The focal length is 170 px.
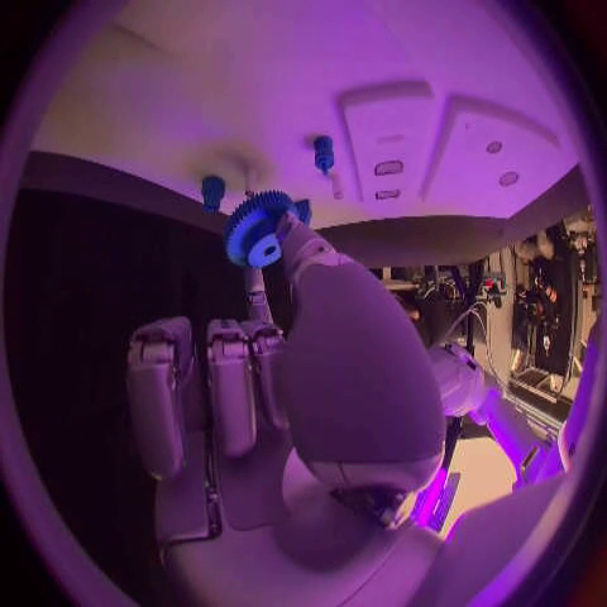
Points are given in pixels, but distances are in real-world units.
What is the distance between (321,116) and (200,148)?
8.8 cm

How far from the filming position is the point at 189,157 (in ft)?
0.321

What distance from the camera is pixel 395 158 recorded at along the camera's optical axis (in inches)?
3.82

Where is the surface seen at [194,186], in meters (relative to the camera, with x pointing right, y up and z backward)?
(-0.103, 0.092, -0.133)

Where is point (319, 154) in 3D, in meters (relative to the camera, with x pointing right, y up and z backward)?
(0.014, 0.081, -0.099)

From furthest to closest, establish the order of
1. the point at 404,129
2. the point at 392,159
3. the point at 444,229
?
the point at 444,229 → the point at 392,159 → the point at 404,129

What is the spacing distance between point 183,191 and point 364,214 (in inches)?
8.44

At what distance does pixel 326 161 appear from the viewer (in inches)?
3.94

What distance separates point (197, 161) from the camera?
0.343 feet

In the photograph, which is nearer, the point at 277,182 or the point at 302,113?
the point at 302,113

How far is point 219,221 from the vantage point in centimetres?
23.7

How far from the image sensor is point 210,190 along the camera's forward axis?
128 mm

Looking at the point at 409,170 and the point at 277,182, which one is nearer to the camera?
the point at 409,170

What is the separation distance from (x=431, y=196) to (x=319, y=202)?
12.7 cm

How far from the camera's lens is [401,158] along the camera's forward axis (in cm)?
9.5

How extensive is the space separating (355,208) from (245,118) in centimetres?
15.2

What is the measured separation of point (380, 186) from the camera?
133mm

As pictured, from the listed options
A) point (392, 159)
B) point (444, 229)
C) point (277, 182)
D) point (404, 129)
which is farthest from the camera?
point (444, 229)

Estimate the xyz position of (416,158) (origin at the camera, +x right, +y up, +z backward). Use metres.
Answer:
(0.088, 0.087, -0.092)

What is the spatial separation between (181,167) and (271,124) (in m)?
0.084

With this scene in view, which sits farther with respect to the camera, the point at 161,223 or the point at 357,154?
the point at 161,223

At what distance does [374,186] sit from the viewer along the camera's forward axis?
0.441 ft

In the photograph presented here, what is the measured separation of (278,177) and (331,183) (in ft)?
0.168
